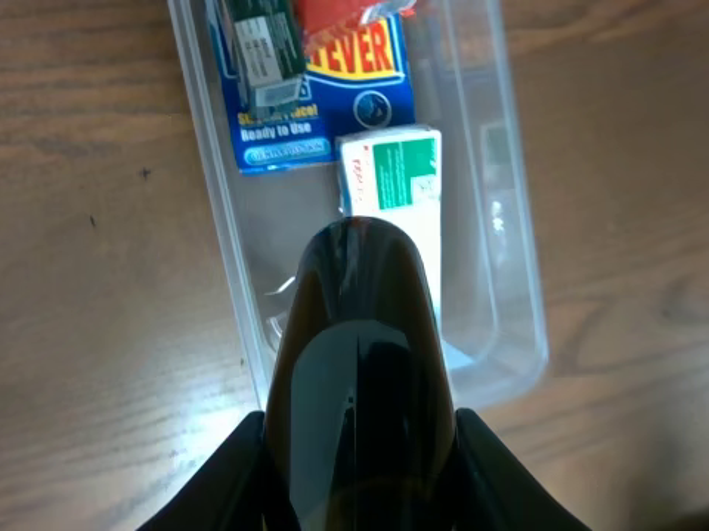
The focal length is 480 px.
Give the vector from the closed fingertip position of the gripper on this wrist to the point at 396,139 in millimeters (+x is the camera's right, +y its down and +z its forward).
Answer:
(22, -96, 139)

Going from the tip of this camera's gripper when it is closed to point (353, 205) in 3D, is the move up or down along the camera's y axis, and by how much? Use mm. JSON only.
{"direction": "up", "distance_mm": 64}

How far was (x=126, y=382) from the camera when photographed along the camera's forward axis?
0.879 feet

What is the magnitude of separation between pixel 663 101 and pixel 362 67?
23.4cm

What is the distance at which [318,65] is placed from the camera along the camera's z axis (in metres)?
0.251

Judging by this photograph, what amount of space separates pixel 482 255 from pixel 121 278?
21.9cm

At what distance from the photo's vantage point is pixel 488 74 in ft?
1.004

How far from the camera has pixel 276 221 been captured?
28.2cm

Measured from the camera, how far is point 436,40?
0.296 m

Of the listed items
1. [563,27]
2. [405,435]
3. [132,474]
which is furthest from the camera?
[563,27]

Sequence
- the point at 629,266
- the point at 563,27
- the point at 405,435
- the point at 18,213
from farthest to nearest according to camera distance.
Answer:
the point at 629,266, the point at 563,27, the point at 18,213, the point at 405,435

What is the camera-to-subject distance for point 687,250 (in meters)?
0.357

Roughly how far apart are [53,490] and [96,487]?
0.072 feet

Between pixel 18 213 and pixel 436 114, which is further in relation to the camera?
pixel 436 114

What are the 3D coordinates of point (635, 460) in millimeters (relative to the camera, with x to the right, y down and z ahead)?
(212, 148, 360)

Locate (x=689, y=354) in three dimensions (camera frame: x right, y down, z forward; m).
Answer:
(0.255, 0.068, 0.365)

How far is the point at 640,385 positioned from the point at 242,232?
0.308 metres

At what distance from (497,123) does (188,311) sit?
0.737 feet

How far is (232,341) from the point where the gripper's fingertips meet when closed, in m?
0.199

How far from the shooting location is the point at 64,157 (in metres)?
0.252

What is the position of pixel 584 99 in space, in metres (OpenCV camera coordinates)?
(0.156, -0.113, 0.326)

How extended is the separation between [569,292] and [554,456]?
0.118 meters

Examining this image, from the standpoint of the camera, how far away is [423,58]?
29.4cm

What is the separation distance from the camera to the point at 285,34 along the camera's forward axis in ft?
0.607

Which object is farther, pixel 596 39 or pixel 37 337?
pixel 596 39

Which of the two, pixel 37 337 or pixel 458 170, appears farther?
pixel 458 170

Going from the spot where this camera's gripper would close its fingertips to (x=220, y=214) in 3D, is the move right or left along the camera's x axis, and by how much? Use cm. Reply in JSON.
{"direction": "left", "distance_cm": 7.5}
